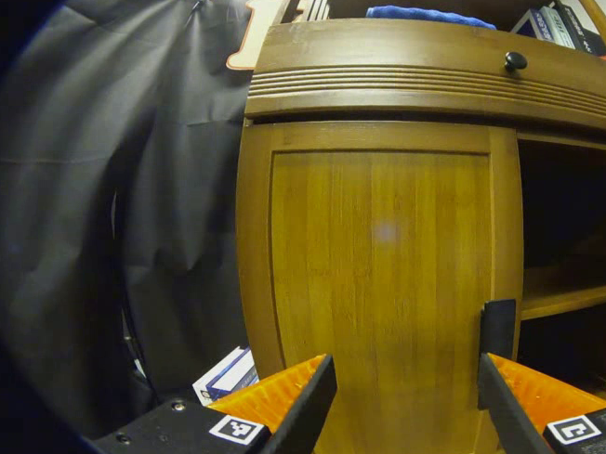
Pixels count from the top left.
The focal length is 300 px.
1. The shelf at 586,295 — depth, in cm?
21.7
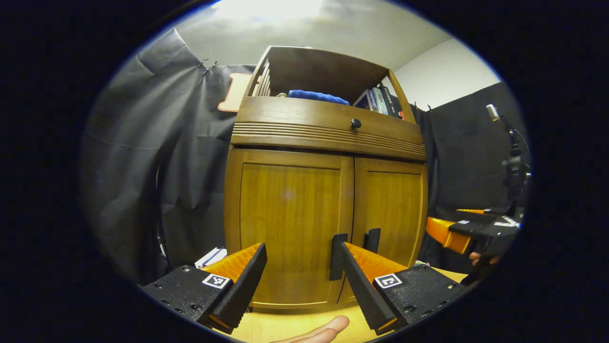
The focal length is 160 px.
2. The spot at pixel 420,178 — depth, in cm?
35.8
